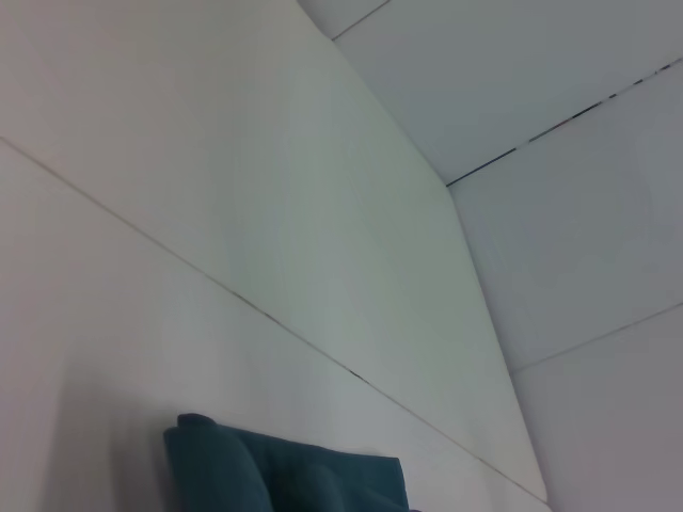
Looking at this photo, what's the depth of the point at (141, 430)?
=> Looks like 11.7 in.
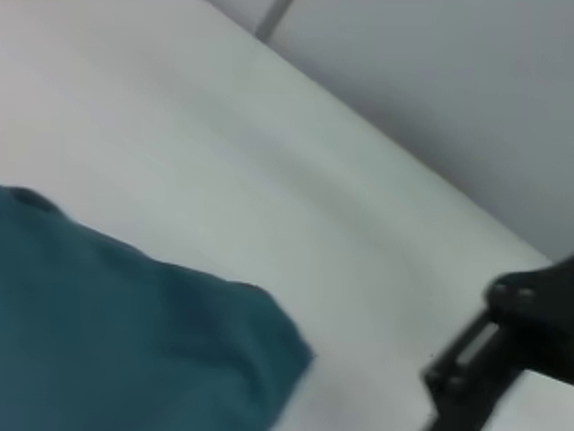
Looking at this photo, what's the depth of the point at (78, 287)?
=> Looks like 17.1 in.
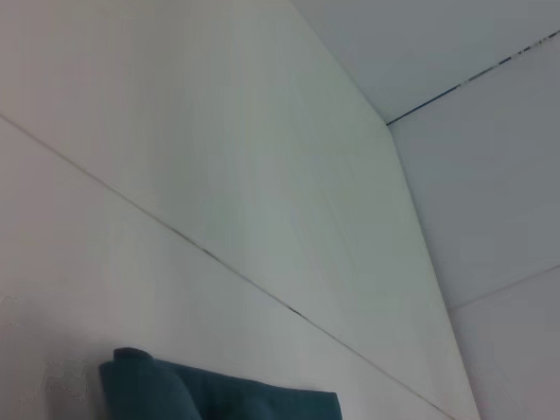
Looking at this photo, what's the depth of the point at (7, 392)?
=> Looks like 10.2 in.
